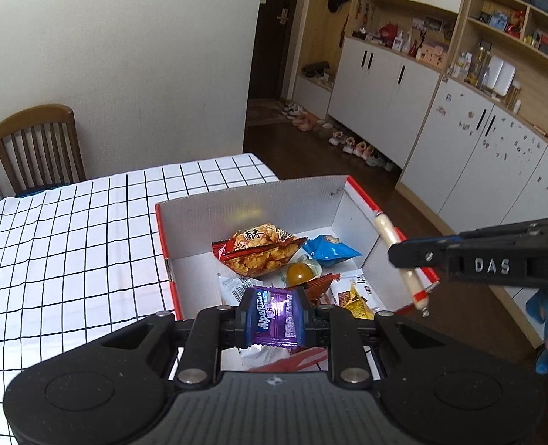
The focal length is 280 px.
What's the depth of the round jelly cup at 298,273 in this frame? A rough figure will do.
Roughly 14 in.
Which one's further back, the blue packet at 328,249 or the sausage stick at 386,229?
The blue packet is the farther one.
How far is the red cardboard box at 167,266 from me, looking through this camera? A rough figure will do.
Its depth is about 10 in.
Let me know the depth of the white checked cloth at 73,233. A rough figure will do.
The white checked cloth at 73,233 sits about 15 in away.
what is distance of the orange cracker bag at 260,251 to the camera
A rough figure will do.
Somewhere near 13 in.
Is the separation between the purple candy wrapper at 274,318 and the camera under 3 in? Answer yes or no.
No
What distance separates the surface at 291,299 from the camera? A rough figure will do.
About 5 in from the camera.
